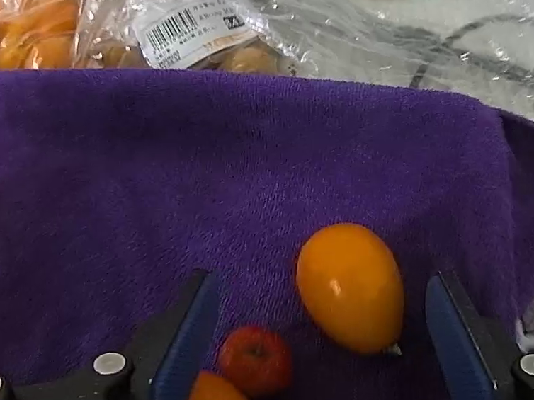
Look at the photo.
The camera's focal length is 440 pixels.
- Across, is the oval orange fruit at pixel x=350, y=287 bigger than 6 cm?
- No
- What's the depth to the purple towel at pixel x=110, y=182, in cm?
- 17.4 cm
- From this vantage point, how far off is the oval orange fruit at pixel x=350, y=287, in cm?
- 12.1 cm
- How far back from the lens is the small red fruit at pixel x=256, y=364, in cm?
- 11.7 cm
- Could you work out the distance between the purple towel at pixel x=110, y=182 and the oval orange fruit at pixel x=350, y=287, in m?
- 0.116 m
